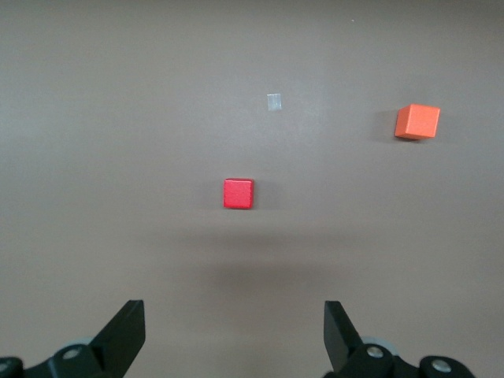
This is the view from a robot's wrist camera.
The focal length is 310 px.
(1) Does the red block near (239, 189) measure over 2.2 cm across?
Solution: yes
(2) To end up at the orange block near (417, 120), should the red block near (239, 189) be nudged left or right?
Solution: right
(3) In the picture, does the path from the red block near (239, 189) to the orange block near (417, 120) go down or up?
Solution: up
(4) Is the orange block near (417, 120) too wide to fit in a gripper that opens to 10 cm?
Solution: no
